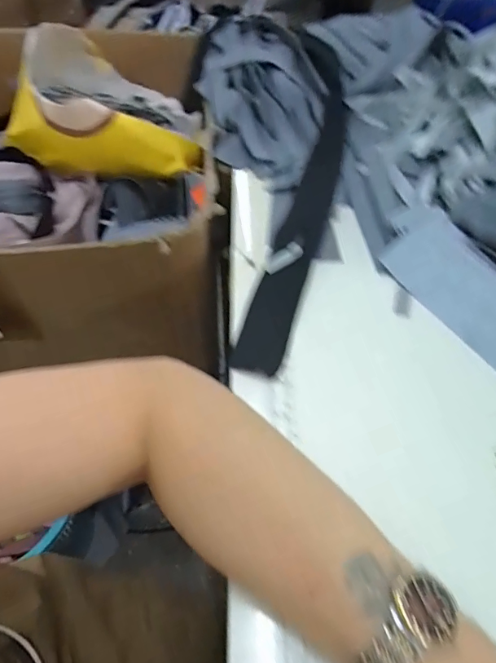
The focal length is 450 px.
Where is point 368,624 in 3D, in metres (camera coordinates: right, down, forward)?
(0.051, 0.123, 0.194)

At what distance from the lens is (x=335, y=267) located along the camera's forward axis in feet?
1.267

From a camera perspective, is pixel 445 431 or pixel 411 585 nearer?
pixel 411 585

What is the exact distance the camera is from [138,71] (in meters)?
0.728

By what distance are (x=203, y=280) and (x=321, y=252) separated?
0.106m

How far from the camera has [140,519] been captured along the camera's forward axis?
0.938 meters

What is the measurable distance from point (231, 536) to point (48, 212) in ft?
1.666

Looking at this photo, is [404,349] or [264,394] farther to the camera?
[404,349]

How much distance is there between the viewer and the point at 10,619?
0.384m

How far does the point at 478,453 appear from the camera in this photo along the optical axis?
0.291m

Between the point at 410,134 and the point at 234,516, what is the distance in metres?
0.415

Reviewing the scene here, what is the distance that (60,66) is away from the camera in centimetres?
64.3

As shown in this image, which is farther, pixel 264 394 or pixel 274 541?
pixel 264 394

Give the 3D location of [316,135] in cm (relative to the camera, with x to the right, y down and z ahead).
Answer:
(7.5, -21.4, 49.7)

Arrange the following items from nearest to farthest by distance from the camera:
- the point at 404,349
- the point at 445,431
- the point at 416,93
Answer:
the point at 445,431 < the point at 404,349 < the point at 416,93

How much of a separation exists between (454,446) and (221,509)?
0.166m

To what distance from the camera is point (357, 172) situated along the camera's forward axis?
45.2cm

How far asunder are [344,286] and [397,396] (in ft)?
0.330

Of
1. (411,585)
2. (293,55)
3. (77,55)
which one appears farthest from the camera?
(77,55)

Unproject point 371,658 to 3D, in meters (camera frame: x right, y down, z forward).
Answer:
(0.051, 0.134, 0.189)

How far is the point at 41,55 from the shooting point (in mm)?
611

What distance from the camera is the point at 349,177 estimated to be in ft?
1.482

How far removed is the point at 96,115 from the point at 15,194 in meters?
0.141
